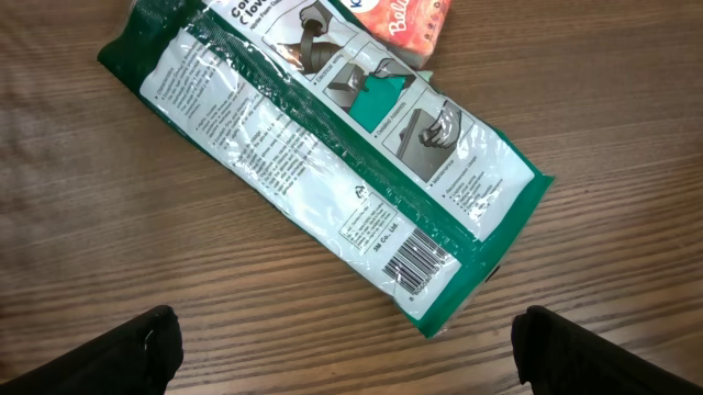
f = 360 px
Tell me the distance between the camera and the point at (x=191, y=305). I need it in centimetres. Number only. -> 24.2
Need to know how much deeper the point at (x=491, y=113) is than the point at (x=210, y=126). I need it in centimetres. Number only. -> 5.9
When you look at this photo, can you tell me which of the two, the point at (x=70, y=221) or the point at (x=624, y=307), is positioned farther away from the camera that took it? -> point at (x=624, y=307)
What's the depth to the point at (x=166, y=68)? I need it in centimetres. Number only. -> 22.0
Estimate how far from the lens the point at (x=131, y=55) is. I need it in centimetres. Number only. -> 22.5
Estimate the true distance between the point at (x=131, y=55) and the point at (x=191, y=305). I need it in centimetres. Number only. -> 16.8
